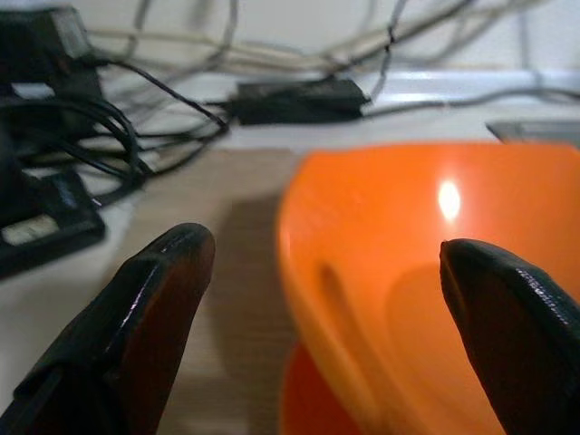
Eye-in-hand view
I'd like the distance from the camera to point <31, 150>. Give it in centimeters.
27.1 centimeters
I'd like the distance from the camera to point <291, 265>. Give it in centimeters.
13.1 centimeters
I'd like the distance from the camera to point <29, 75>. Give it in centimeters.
30.6 centimeters
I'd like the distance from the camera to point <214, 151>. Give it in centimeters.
34.1 centimeters
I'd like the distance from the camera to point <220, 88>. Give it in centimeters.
41.1 centimeters
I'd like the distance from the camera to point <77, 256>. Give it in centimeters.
23.9 centimeters
